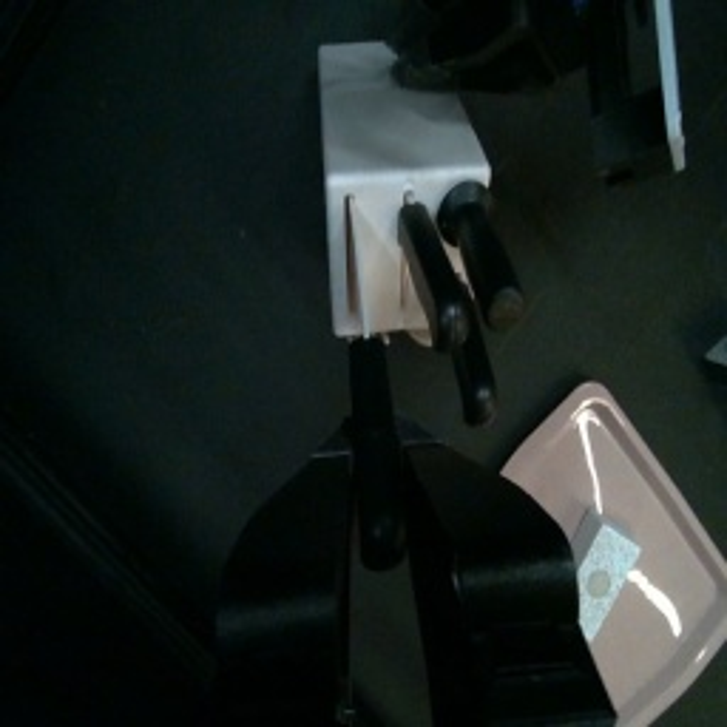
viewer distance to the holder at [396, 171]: 191 millimeters.
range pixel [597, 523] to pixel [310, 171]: 281 millimeters.
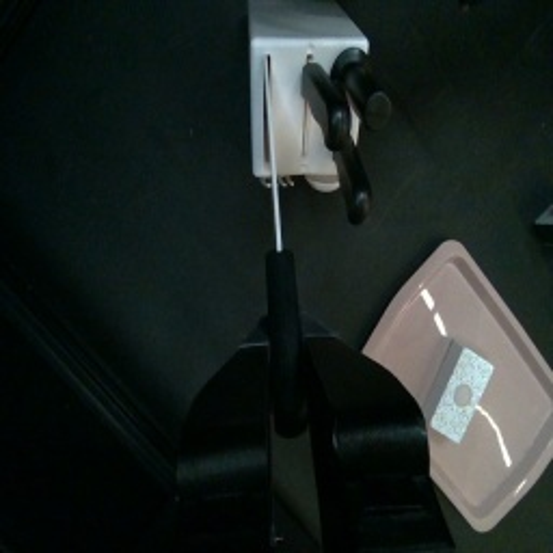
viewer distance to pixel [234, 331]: 336 millimeters.
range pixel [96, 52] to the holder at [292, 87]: 209 millimeters.
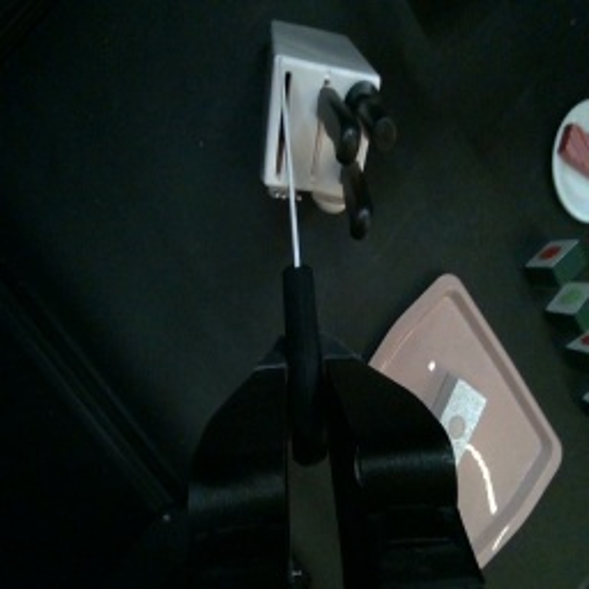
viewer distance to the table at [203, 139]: 339 millimeters.
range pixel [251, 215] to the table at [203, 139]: 69 millimeters.
